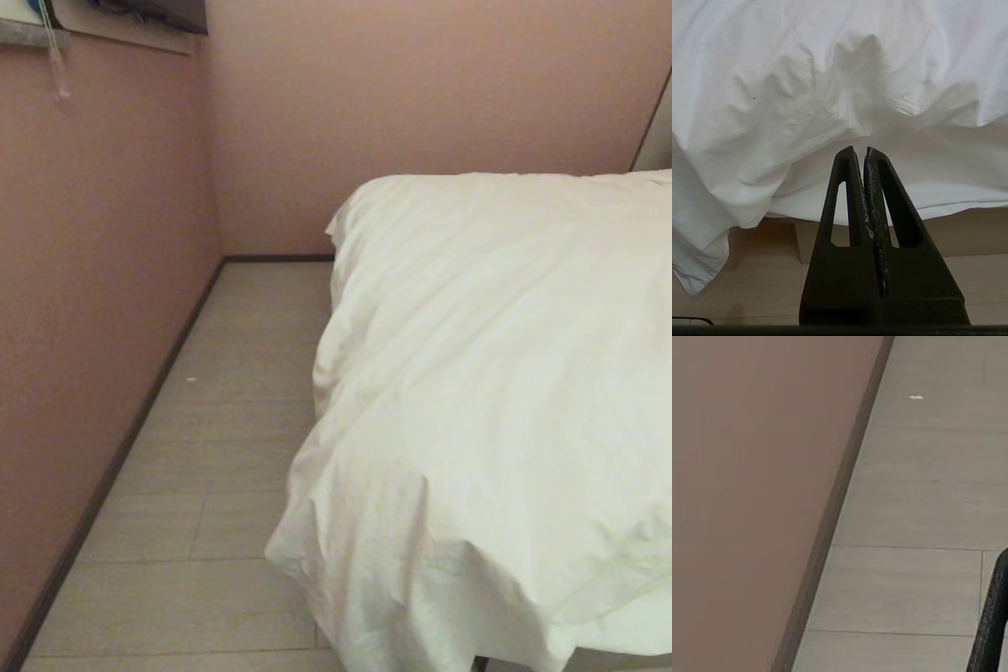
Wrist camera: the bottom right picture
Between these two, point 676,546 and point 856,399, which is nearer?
point 676,546

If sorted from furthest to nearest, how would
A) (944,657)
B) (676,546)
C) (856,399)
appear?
1. (856,399)
2. (944,657)
3. (676,546)

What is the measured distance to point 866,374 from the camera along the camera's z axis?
140.9cm

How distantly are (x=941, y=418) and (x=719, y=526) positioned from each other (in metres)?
0.79

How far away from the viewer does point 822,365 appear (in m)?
1.10

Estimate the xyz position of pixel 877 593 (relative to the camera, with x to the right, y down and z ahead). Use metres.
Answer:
(0.061, 0.139, 1.019)

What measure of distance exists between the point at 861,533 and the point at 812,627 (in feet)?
0.71

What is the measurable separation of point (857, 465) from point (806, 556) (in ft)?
1.10

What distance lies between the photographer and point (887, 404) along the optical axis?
4.836 feet

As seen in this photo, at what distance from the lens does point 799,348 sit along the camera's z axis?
994 mm

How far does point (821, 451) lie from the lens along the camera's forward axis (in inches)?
43.29

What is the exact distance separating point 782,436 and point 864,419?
1.633 ft

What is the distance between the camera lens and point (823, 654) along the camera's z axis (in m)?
0.94

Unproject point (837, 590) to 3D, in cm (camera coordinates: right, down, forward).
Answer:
(0.0, 13.6, 103.7)

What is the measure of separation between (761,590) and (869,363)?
750 millimetres

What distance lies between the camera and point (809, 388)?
3.387 feet

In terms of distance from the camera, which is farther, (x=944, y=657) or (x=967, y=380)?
(x=967, y=380)

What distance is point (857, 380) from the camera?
134.9cm

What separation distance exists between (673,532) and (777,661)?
326mm

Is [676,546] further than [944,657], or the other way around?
[944,657]

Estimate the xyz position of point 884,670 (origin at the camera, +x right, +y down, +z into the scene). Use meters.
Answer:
(0.064, 0.232, 0.900)

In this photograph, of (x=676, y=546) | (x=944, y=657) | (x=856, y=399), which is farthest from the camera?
(x=856, y=399)

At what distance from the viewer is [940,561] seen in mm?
1059
